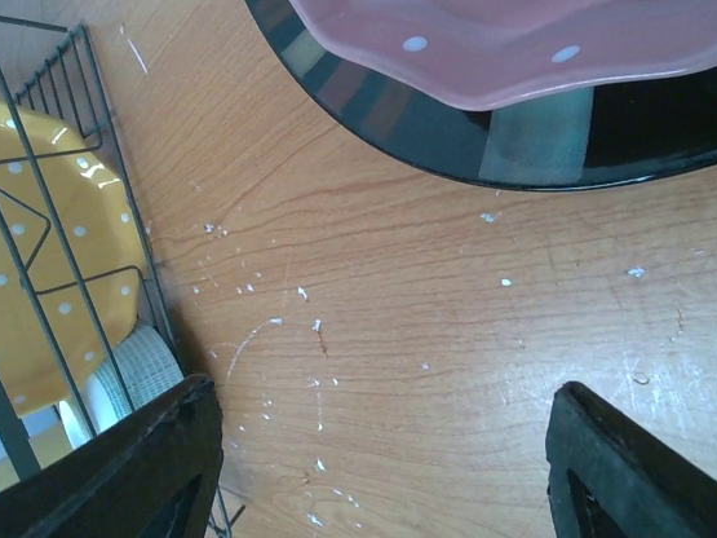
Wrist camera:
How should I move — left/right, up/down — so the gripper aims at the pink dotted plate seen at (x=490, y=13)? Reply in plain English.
Aiming the tool tip at the pink dotted plate seen at (x=490, y=13) without moving forward requires 1.0 inches right and 2.4 inches up.
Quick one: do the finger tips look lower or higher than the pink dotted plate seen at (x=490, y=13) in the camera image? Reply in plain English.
The finger tips are lower in the camera image.
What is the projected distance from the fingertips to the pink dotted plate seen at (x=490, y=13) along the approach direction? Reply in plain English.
The pink dotted plate seen at (x=490, y=13) lies ahead of the gripper tips, along the gripper axis, by 2.5 inches.
